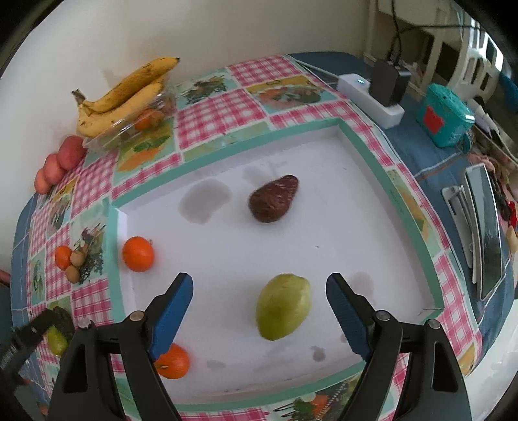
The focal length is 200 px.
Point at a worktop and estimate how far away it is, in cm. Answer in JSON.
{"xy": [207, 107], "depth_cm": 27.2}
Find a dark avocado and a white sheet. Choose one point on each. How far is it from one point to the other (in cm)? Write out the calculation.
Dark avocado: at (274, 198), depth: about 16.3 cm
White sheet: at (323, 207), depth: about 18.3 cm
Gap across the image: about 5.0 cm
Depth gap = 18.3 - 16.3 = 2.0 cm
Total distance = sqrt(gap across the image^2 + depth gap^2) = sqrt(5.0^2 + 2.0^2) = 5.4 cm
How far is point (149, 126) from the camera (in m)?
0.271
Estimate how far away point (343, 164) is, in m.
0.198
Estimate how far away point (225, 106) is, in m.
0.262
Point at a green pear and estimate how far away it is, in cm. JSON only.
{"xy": [283, 306], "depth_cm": 12.3}
